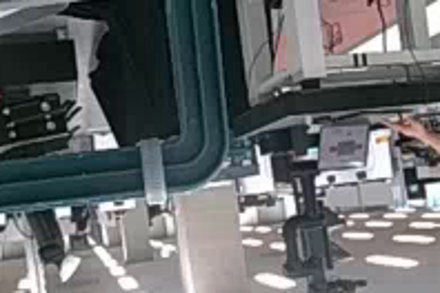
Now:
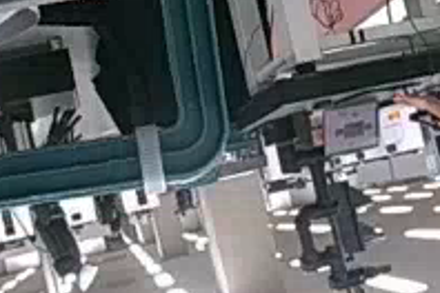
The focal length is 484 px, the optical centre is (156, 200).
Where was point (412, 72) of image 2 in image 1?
[409, 98]
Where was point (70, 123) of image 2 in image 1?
[69, 113]
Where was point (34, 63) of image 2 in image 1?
[38, 49]
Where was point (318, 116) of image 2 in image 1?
[316, 131]
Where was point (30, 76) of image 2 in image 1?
[32, 62]
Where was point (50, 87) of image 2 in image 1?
[51, 75]
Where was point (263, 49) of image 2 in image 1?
[267, 64]
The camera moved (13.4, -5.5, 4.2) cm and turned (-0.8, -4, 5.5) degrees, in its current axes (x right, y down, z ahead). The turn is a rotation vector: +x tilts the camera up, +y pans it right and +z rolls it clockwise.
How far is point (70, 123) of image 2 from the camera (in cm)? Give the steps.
Match in image 1: (69, 113)
Lens distortion: small
Without the rotation = (69, 113) rotated by (0.8, 4, -5.5) degrees = (95, 114)
Disparity in x = 95 - 70 = 25 px
Pixels from centre = 95 - 156 = -61 px
Depth = (focal length × move right - pixels from centre × move ahead) / disparity = (484 × 13.4 - (-61) × 4.2) / 25 = (6485.6 - (-256.2)) / 25 = 6741.8 / 25 = 269.7 cm
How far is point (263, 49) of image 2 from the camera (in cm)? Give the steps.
Match in image 1: (267, 64)
Lens distortion: small
Without the rotation = (267, 64) rotated by (0.8, 4, -5.5) degrees = (289, 42)
Disparity in x = 289 - 263 = 26 px
Pixels from centre = 289 - 156 = 133 px
Depth = (focal length × move right - pixels from centre × move ahead) / disparity = (484 × 13.4 - 133 × 4.2) / 26 = (6485.6 - 558.6) / 26 = 5927 / 26 = 228.0 cm
